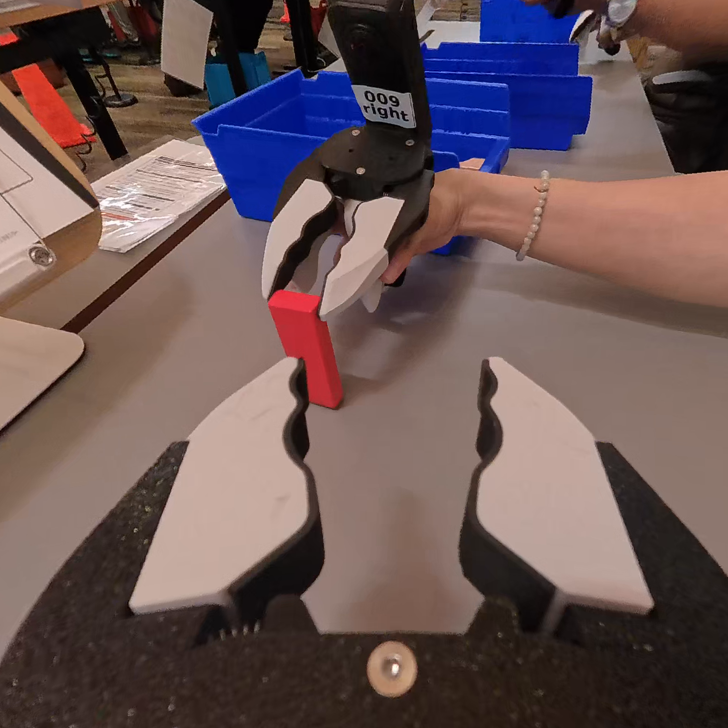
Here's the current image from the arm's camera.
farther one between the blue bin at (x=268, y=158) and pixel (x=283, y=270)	blue bin at (x=268, y=158)
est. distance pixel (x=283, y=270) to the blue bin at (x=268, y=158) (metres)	0.24
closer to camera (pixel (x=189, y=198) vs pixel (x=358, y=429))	pixel (x=358, y=429)
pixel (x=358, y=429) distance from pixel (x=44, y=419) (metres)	0.24
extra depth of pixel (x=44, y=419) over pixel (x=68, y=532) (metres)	0.06
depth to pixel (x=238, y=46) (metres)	3.11
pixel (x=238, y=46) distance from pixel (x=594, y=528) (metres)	3.89
